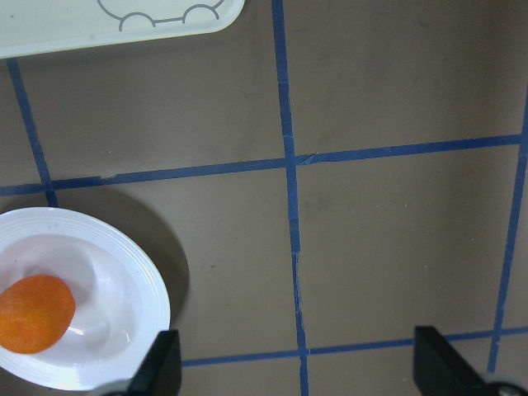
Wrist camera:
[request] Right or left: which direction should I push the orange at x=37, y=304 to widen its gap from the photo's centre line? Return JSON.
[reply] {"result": "left"}
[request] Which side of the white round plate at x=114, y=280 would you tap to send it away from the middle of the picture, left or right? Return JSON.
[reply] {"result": "right"}
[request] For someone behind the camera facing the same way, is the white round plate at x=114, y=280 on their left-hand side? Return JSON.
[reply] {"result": "yes"}
